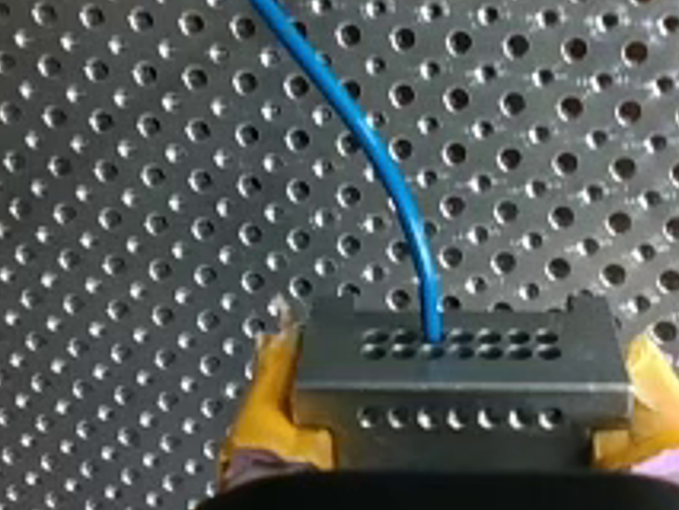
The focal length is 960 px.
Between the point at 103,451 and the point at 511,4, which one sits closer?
the point at 511,4

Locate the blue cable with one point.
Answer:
(307, 58)

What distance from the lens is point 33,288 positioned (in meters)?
0.42

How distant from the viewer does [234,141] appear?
36.8 centimetres

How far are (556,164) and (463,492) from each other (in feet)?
0.85

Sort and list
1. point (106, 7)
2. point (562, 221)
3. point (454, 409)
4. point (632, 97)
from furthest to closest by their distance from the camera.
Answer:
1. point (106, 7)
2. point (562, 221)
3. point (632, 97)
4. point (454, 409)

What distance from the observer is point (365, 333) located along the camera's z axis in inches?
5.34

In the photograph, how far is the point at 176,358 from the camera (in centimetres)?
41.1

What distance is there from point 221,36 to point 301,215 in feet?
0.23

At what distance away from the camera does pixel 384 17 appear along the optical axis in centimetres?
33.3

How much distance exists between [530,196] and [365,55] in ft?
0.25

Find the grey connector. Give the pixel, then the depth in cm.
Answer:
[454,361], 12.8 cm

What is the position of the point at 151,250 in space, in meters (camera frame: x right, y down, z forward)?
(-0.075, -0.002, 0.397)

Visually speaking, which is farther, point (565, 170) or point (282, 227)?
point (282, 227)

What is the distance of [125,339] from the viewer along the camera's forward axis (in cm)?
41.6

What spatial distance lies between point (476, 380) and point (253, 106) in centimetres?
25.2

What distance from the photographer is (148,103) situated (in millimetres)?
375

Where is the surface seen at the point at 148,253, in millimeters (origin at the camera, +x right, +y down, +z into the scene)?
(-76, -1, 398)

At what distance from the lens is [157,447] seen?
43.1 centimetres
